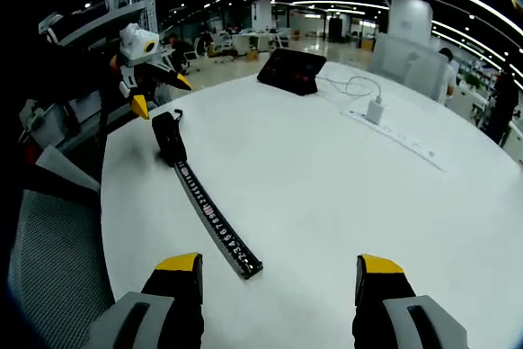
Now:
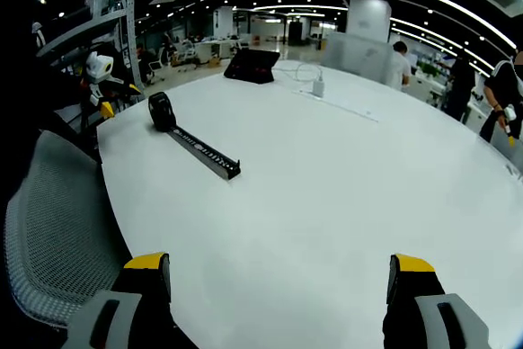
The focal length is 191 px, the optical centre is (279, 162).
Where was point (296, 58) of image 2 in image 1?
[337, 56]
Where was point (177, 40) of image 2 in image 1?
[214, 30]
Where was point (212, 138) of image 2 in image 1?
[230, 191]
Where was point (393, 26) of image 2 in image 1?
[434, 29]
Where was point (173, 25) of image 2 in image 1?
[211, 16]
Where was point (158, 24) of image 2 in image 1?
[194, 15]
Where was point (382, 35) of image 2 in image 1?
[423, 38]
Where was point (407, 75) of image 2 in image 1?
[452, 85]
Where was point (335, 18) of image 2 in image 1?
[375, 17]
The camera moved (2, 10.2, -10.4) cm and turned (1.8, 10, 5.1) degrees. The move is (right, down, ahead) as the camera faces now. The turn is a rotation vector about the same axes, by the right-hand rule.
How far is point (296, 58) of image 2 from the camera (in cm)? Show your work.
Match in image 1: (337, 56)
Lens distortion: too large to triangulate
Depth ≈ 381.1 cm
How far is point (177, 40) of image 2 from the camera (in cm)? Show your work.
Match in image 1: (214, 30)
Lens distortion: too large to triangulate
Depth ≈ 412.8 cm
